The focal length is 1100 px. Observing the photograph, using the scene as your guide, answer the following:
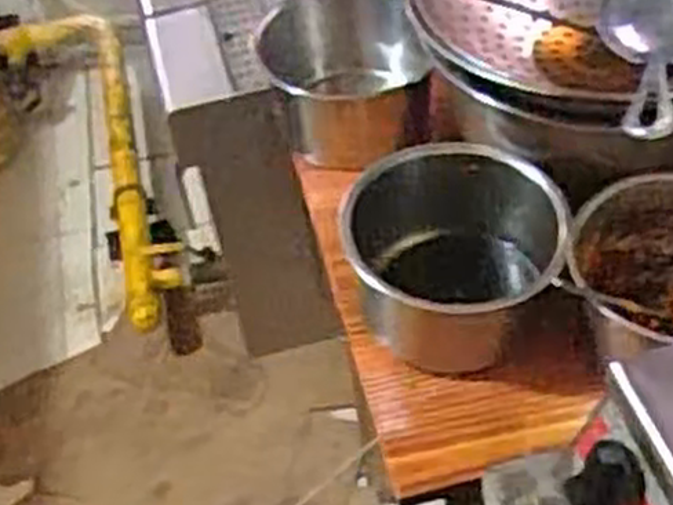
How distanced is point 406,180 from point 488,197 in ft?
0.211

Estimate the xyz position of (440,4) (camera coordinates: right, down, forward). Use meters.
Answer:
(0.078, -0.184, 0.814)

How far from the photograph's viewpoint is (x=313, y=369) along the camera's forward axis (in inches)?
67.56

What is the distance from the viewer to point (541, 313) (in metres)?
0.734

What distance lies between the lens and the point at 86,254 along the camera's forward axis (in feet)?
6.807

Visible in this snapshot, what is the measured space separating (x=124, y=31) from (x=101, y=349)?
0.672 meters

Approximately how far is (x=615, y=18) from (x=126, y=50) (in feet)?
4.827

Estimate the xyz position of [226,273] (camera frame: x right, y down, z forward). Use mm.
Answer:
(-165, 33, 1718)

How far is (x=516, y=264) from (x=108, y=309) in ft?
3.974

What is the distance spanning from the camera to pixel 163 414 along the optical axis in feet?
6.033

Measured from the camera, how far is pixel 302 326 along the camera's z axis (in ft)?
5.661

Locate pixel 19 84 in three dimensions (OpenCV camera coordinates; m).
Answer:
(-0.601, -0.322, 2.187)

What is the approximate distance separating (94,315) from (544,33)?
1302 mm

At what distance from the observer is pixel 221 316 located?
176.5cm

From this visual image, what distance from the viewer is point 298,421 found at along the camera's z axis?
5.751 ft

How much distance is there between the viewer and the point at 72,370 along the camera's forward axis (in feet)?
6.147

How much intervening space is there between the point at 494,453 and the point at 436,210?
0.667 ft

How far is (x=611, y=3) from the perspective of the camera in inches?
32.74
